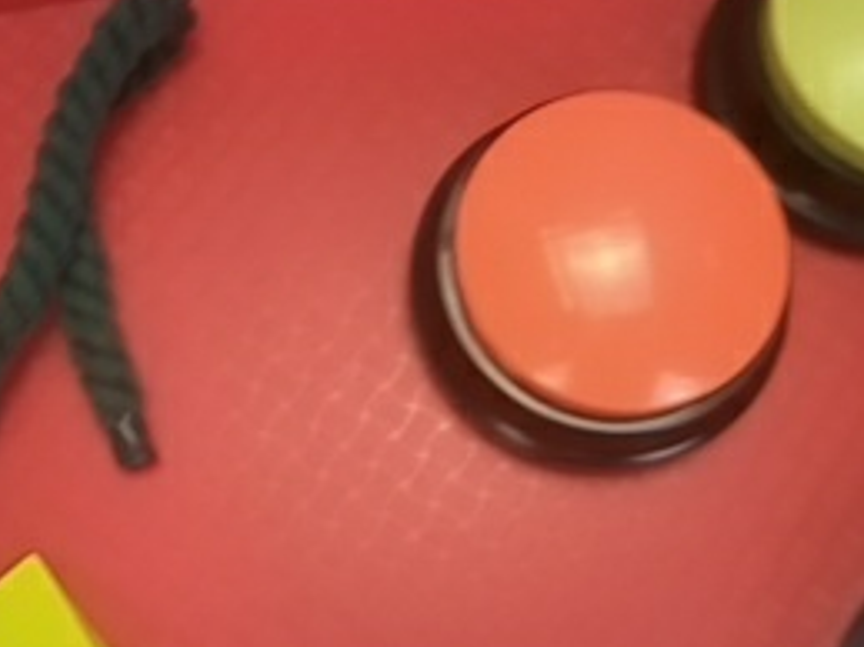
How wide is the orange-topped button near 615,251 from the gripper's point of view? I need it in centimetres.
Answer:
7.1 cm.
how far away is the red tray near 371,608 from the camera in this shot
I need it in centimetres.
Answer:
24.6 cm.
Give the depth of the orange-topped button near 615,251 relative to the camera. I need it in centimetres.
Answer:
22.8 cm.
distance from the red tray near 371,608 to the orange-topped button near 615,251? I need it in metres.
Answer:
0.095 m.
